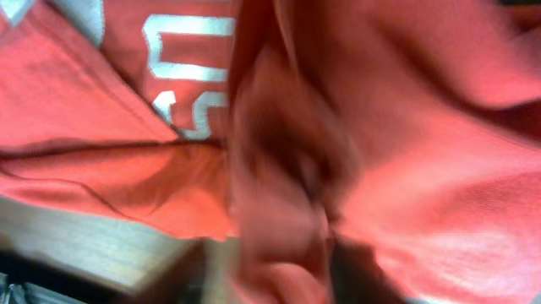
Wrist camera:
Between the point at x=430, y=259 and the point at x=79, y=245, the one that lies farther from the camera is the point at x=79, y=245.
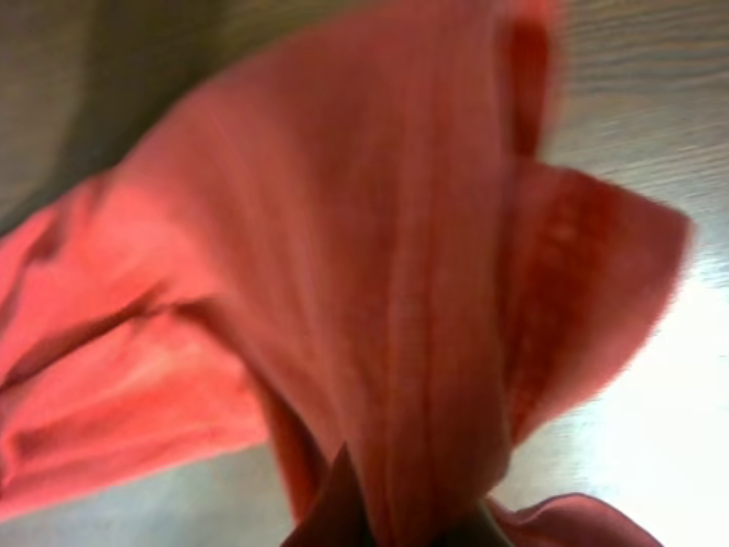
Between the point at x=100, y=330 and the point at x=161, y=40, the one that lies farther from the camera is the point at x=100, y=330.
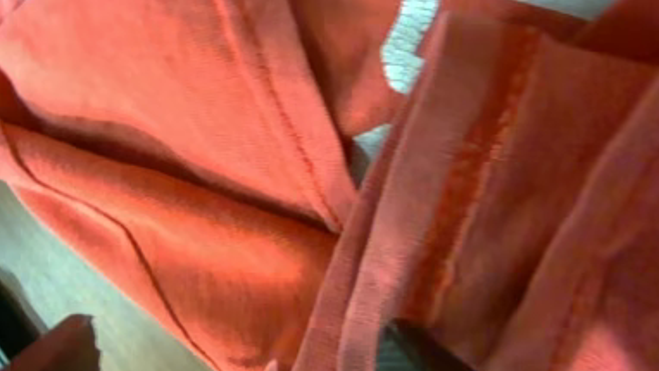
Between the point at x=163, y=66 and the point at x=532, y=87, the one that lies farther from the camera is the point at x=163, y=66.
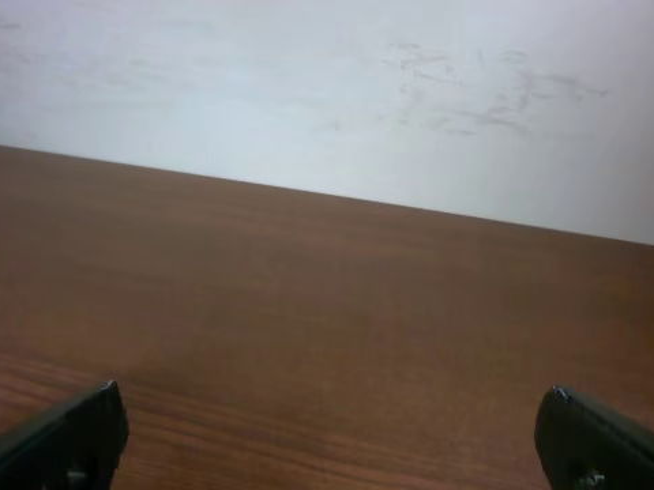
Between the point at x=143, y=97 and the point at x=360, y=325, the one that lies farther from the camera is the point at x=143, y=97.
